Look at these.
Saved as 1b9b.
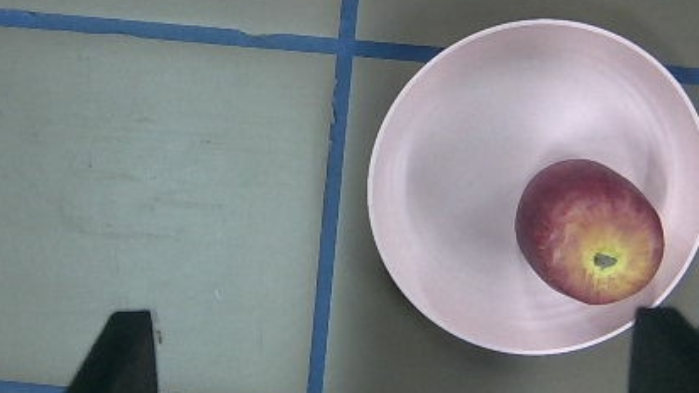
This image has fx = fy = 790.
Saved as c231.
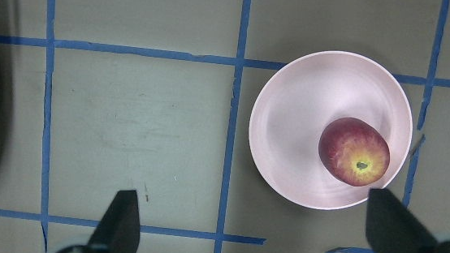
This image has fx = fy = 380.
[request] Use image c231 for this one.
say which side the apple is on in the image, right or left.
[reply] Right.
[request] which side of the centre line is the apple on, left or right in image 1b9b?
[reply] Right.
